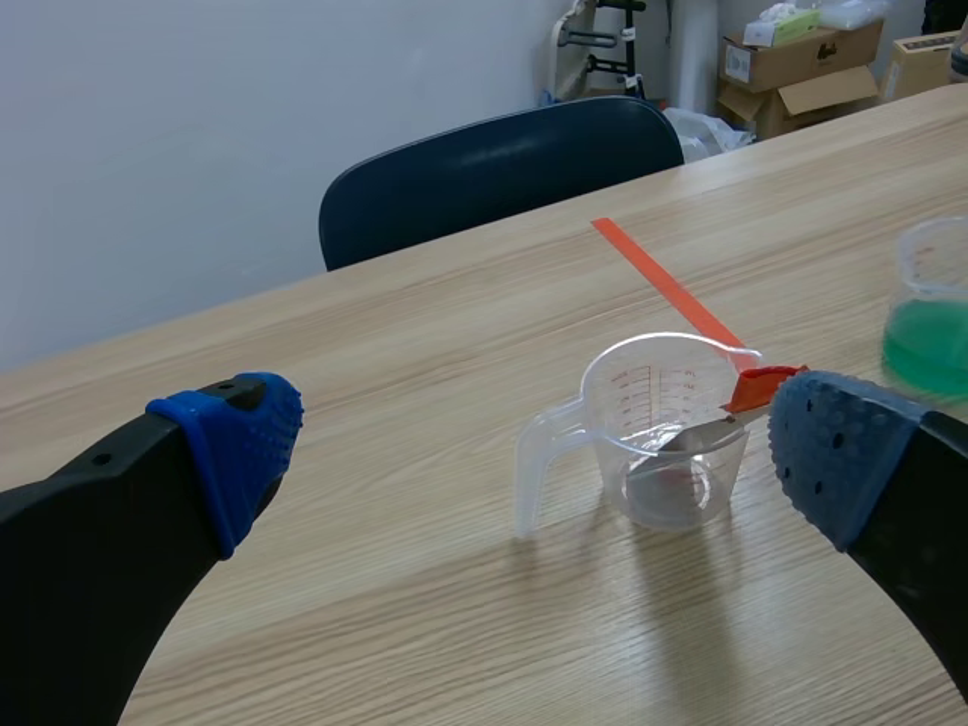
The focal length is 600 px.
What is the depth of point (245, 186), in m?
0.887
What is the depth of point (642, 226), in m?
0.603
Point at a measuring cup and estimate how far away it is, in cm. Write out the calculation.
Pixel: (657, 384)
Edges: (638, 336), (638, 522)
Size in the image = 522 - 336 = 186 px
Real size ≈ 10.6 cm
Distance = focal length * real size / size in the image = 600 * 10.6 / 186 = 34.2 cm
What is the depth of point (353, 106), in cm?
112.0
